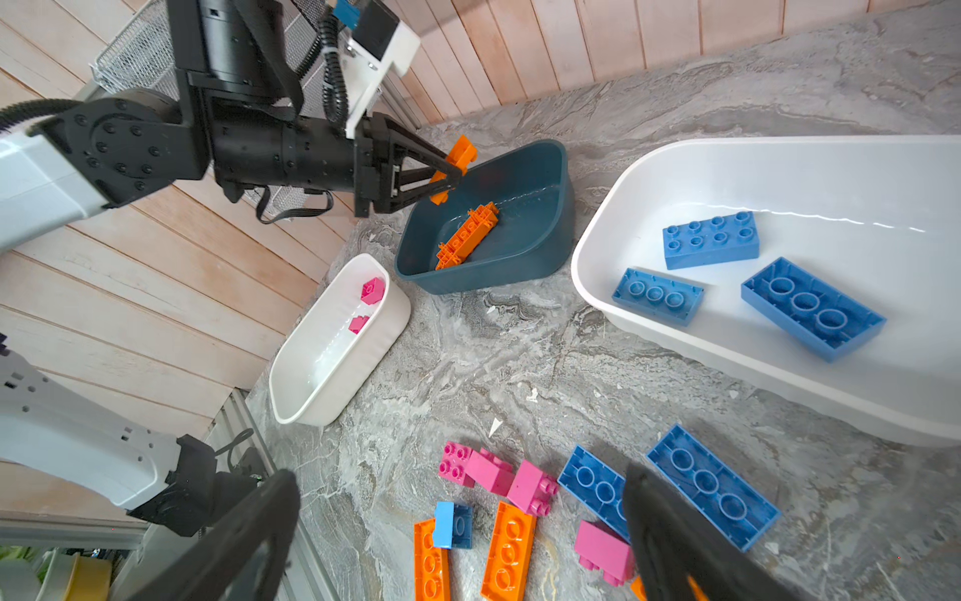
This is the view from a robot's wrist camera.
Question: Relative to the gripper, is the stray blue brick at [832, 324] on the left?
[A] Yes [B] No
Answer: B

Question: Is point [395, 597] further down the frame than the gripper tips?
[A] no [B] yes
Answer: B

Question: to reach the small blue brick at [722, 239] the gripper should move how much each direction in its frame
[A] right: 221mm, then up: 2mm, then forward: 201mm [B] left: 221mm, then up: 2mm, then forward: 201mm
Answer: A

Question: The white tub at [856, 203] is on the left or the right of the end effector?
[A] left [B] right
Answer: B

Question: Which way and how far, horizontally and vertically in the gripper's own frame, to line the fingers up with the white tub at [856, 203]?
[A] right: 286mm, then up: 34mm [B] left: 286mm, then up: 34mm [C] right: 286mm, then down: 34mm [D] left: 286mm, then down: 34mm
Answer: A

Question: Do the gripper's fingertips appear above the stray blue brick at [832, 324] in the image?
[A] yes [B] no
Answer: B

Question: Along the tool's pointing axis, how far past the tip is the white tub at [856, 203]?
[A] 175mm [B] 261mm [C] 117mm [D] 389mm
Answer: A

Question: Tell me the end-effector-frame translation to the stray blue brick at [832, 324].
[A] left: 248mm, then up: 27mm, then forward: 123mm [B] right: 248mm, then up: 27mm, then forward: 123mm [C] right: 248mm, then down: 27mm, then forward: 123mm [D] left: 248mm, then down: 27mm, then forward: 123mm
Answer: C

